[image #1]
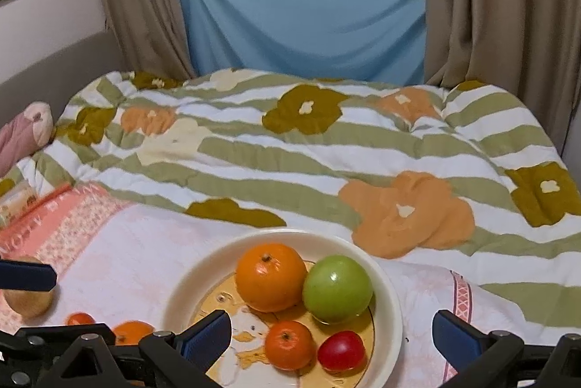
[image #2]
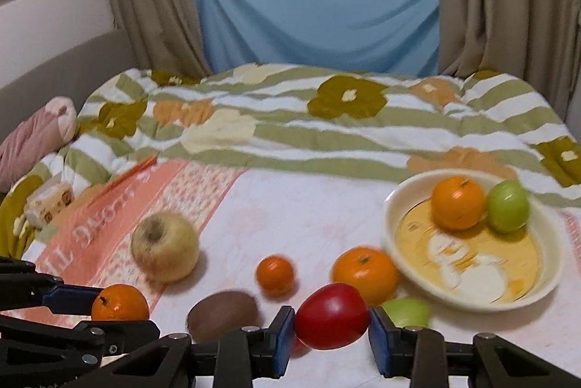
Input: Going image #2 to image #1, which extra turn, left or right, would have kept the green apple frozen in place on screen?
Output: Left.
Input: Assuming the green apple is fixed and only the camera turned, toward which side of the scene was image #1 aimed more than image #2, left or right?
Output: Right.
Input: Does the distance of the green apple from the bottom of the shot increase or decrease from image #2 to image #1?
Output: Decrease.
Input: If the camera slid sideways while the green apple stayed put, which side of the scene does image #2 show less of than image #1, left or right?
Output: Right.
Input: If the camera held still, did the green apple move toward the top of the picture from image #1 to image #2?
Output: Yes.
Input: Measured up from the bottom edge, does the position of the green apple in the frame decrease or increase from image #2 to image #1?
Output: Decrease.
